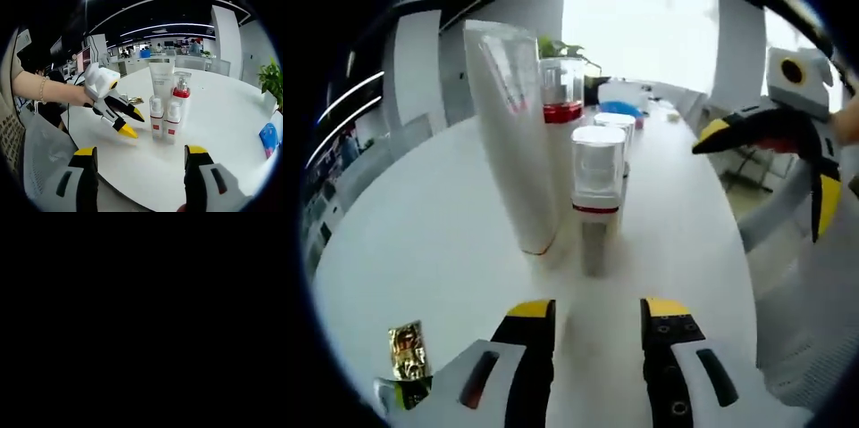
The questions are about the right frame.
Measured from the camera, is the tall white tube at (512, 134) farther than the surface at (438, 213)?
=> No
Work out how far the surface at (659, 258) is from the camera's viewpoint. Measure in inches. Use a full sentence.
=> The z-distance from the camera to the surface at (659, 258) is 7.2 in.
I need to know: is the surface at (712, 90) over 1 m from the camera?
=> Yes
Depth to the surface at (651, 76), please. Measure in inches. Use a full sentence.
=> Relative to the camera, the surface at (651, 76) sits at a depth of 61.1 in.
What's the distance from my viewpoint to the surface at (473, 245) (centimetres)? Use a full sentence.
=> The surface at (473, 245) appears at a camera distance of 18.7 cm.
